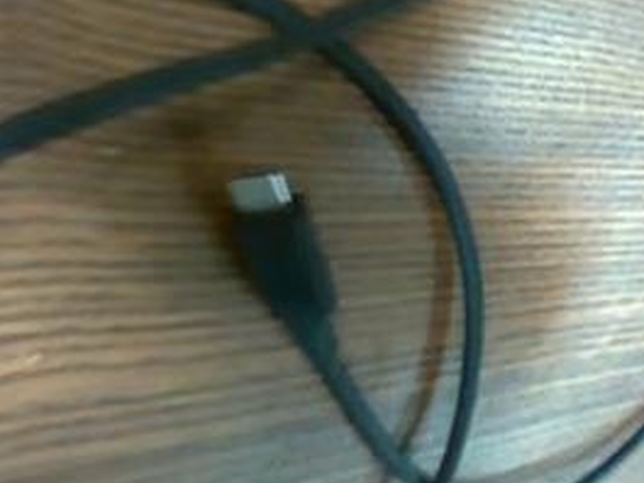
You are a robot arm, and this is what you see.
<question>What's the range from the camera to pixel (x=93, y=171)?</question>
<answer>~122 mm.</answer>
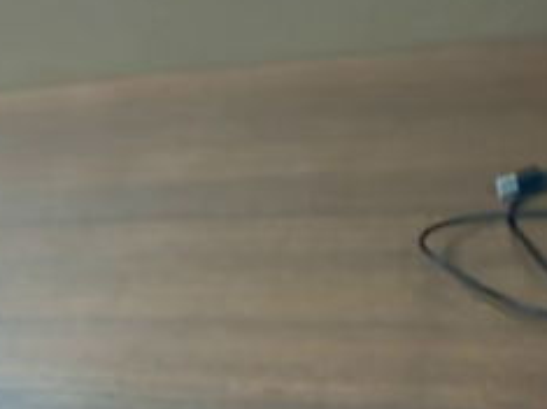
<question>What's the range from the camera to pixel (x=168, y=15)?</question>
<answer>~711 mm.</answer>
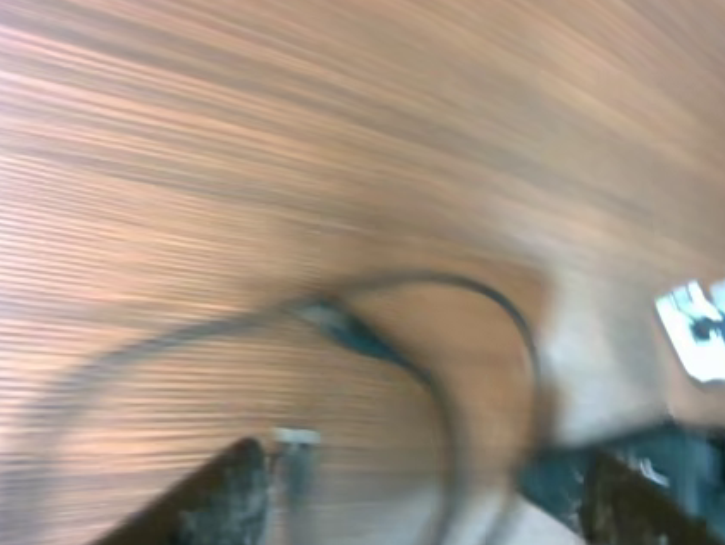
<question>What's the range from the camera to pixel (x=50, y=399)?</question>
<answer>~198 mm.</answer>
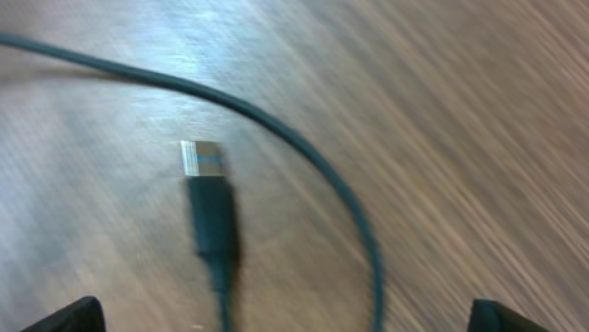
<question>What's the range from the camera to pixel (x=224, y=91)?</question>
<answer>~149 mm.</answer>
